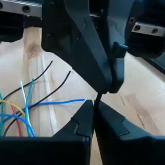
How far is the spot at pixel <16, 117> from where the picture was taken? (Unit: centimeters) roughly 19.3 centimeters
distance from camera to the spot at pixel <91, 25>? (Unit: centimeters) roughly 8.3 centimeters
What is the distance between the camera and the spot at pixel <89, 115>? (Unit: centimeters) roughly 7.8 centimeters
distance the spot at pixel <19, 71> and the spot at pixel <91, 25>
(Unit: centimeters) roughly 23.9 centimeters
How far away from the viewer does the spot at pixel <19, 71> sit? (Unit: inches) roughly 11.2 inches
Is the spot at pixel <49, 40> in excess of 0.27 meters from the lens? no
